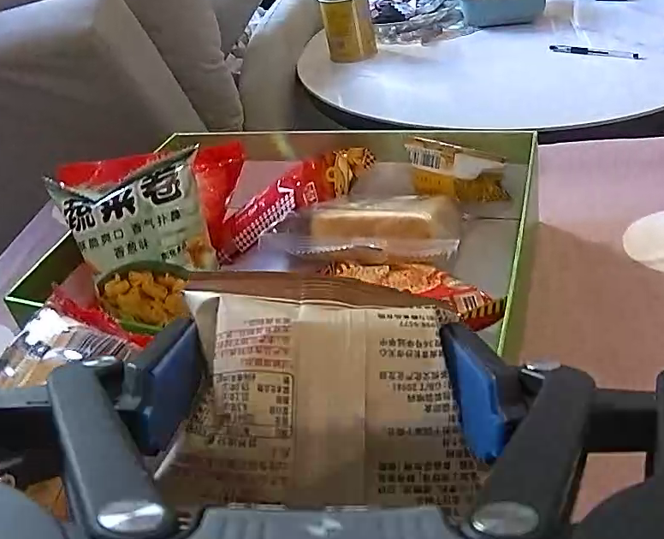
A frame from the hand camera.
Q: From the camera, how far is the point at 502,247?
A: The camera is 352 millimeters from the point at 502,247.
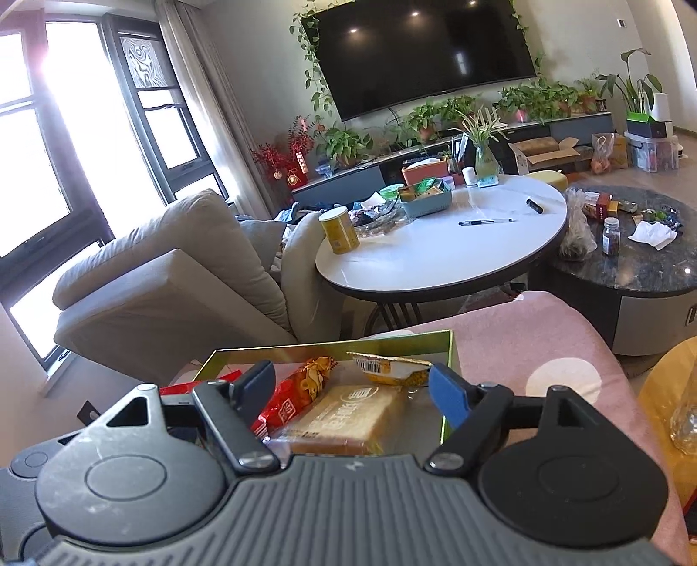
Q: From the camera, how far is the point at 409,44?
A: The camera is 1785 millimeters from the point at 409,44.
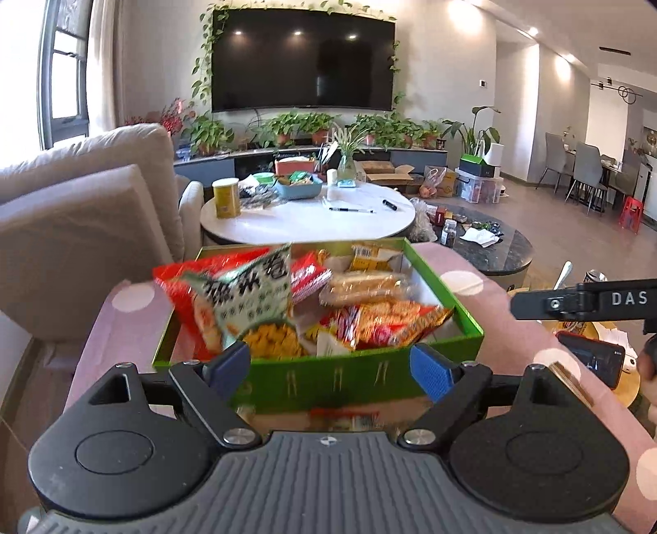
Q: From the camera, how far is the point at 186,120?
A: The camera is 1960 millimeters from the point at 186,120.
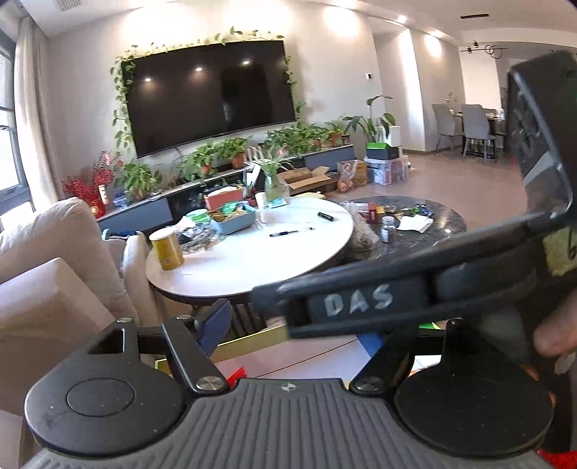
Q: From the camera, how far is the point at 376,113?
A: The camera is 2900 millimeters from the point at 376,113.
